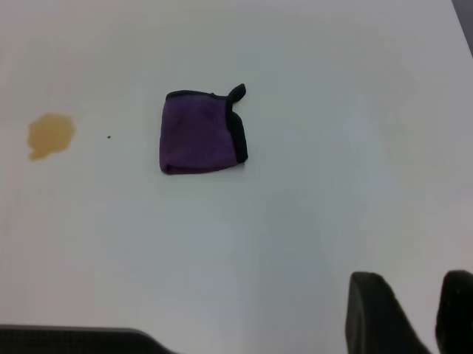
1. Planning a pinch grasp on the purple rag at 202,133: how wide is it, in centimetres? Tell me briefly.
The purple rag at 202,133 is approximately 11 centimetres in width.
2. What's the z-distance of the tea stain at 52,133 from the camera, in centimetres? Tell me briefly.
The camera is separated from the tea stain at 52,133 by 60 centimetres.
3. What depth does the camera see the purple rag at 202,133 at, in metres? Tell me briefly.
The purple rag at 202,133 is at a depth of 0.58 metres.
